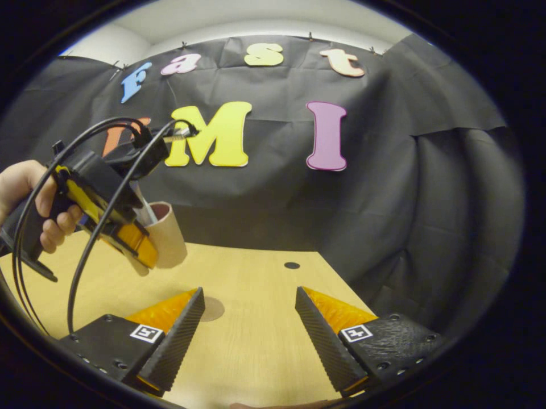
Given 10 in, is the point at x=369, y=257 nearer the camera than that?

no

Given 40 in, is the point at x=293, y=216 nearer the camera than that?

yes

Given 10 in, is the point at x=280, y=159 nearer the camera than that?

no

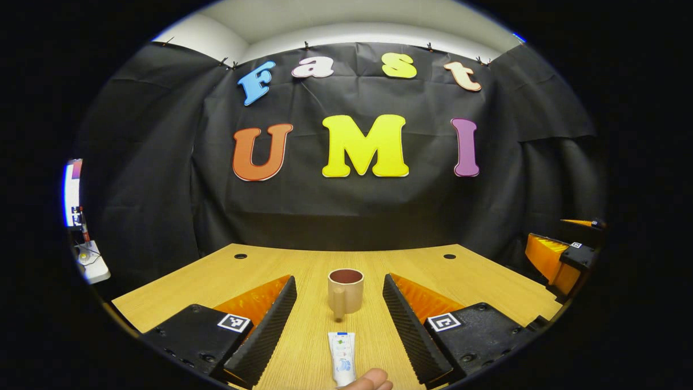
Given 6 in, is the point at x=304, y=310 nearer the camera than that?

no

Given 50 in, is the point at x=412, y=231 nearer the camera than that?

yes

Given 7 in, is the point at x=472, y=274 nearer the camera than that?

no

